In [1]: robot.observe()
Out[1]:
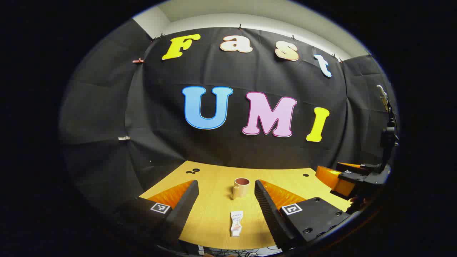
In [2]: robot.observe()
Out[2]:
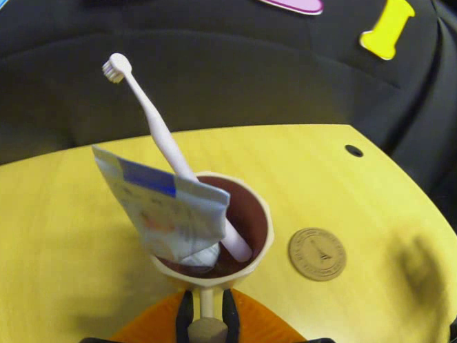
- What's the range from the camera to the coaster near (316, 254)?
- Around 25.6 centimeters.
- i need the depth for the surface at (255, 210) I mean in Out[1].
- Around 37.9 centimeters.
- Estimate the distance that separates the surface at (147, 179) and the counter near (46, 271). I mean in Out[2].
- Around 25.6 centimeters.
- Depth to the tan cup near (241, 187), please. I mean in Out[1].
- Around 47.3 centimeters.
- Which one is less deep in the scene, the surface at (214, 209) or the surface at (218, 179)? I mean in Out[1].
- The surface at (214, 209).
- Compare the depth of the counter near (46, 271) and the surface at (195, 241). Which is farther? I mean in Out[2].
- The counter near (46, 271).
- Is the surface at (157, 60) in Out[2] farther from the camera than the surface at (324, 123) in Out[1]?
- No.
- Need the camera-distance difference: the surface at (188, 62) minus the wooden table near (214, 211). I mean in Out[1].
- Around 27.6 centimeters.
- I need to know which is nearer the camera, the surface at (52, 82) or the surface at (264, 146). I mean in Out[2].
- The surface at (52, 82).
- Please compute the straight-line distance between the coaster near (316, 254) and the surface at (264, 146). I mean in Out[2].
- Around 25.5 centimeters.
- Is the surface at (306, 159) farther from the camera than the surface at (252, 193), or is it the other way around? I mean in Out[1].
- The surface at (306, 159).
